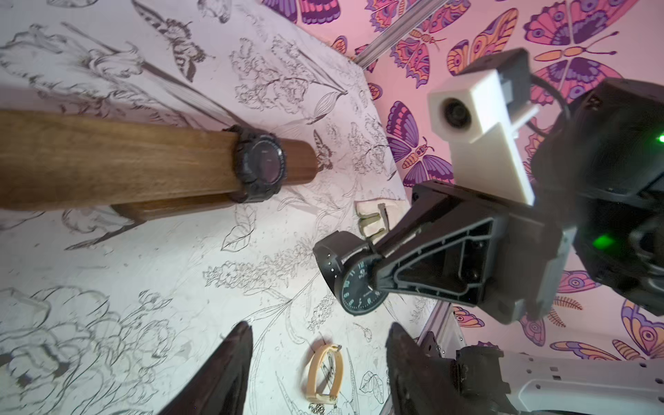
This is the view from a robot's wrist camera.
In the wrist camera view, aligning the jaws with the black watch at <259, 157> takes a move of 5.4 cm left and 3.0 cm up.
Depth-wise, along the approach, the black watch at <259, 157> lies in front of the fingers by 13.6 cm.
